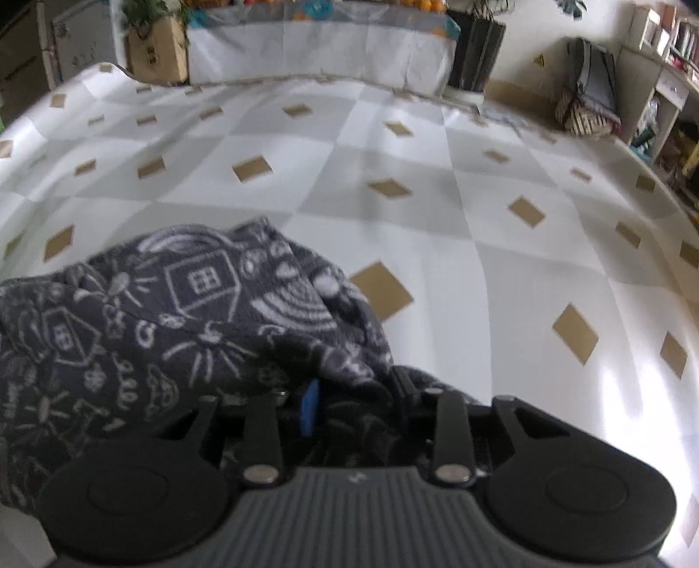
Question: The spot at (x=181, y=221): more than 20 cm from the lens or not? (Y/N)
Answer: Y

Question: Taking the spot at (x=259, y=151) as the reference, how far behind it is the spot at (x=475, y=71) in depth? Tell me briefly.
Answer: About 72.1 cm further away.

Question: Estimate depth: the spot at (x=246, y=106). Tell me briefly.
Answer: Maybe 48.8 cm.

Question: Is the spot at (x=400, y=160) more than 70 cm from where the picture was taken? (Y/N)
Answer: N

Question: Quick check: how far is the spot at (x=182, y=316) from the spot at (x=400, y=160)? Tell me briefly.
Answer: About 37.3 cm.

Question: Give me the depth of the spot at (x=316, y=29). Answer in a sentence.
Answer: The camera is 99.9 cm from the spot at (x=316, y=29).

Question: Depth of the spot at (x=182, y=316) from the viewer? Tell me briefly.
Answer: Close to 13.2 cm.

